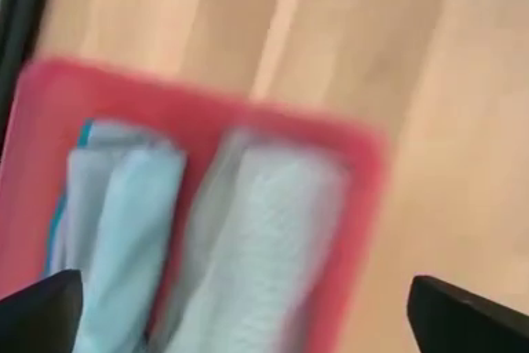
Query: What is the lateral distance, with direction, from the gripper tips to the basket @ (349, 239)? Answer in mm.
Result: Right: 73 mm.
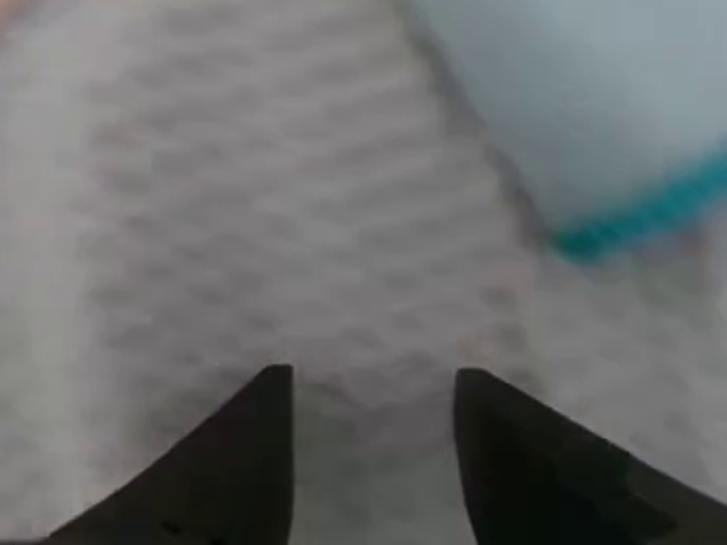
Query: What is the lateral distance, with direction, from the gripper tips to the grey towel @ (173, 226)? Answer in mm.
Result: Left: 35 mm.
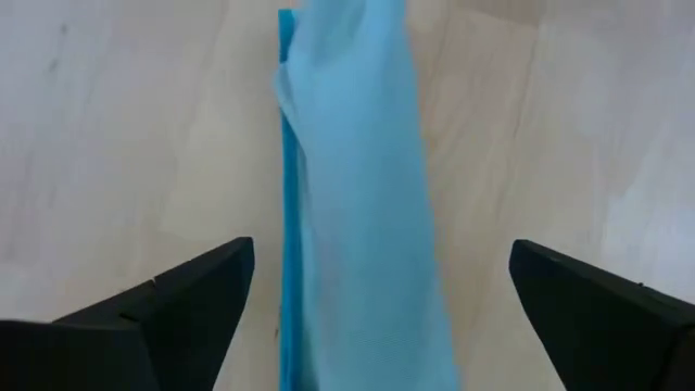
Query: What is the lateral distance, with direction, from the gripper tips to the blue roll @ (364, 196)? Answer in mm.
Result: Left: 4 mm.
